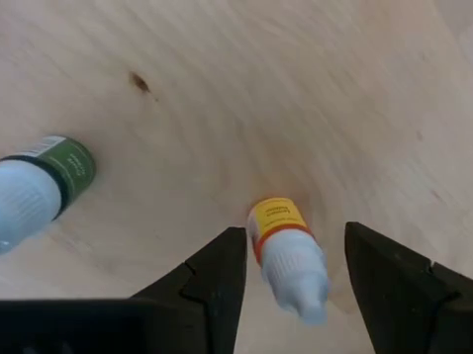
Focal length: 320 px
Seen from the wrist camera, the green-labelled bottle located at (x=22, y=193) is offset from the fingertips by 6.2 cm to the left.
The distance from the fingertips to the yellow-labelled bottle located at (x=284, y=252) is 2.7 cm.
